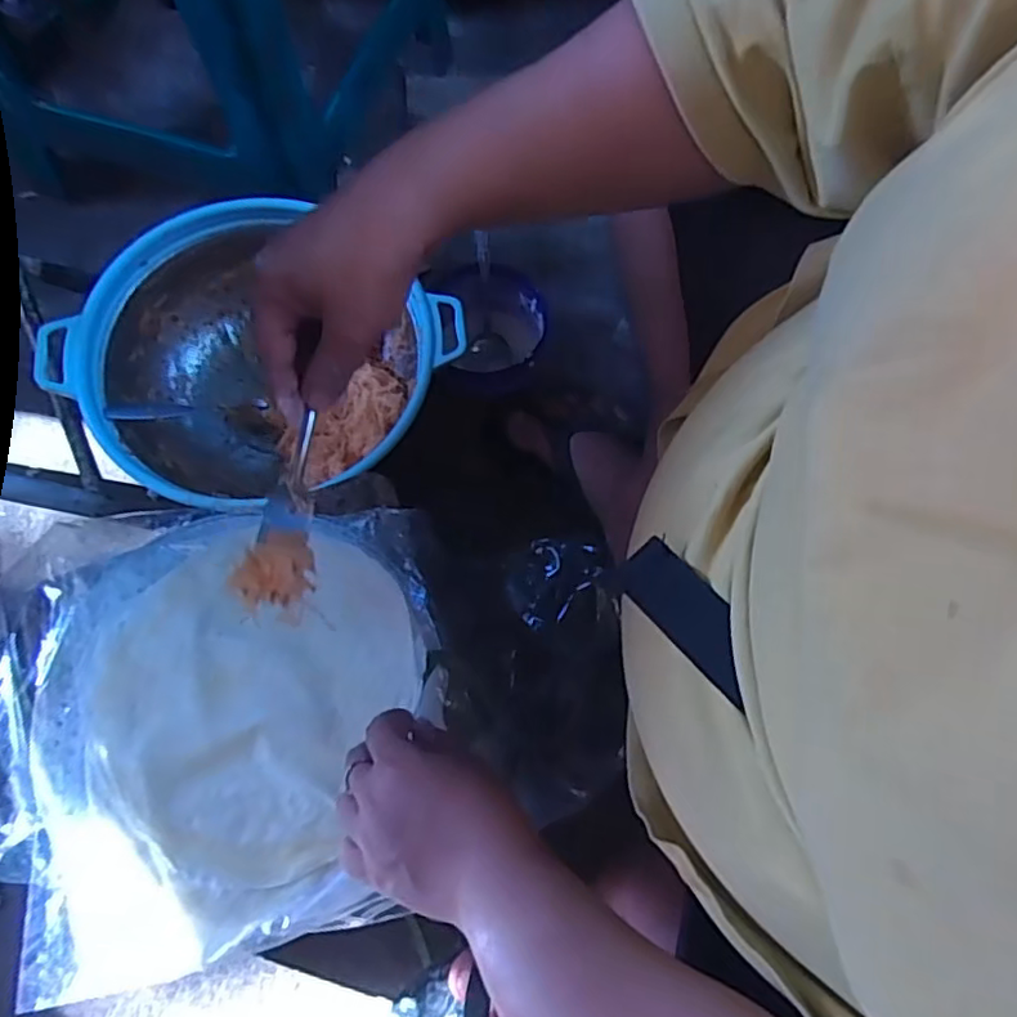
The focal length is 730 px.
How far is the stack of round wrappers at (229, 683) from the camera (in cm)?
44.3
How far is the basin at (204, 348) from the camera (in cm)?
59.6
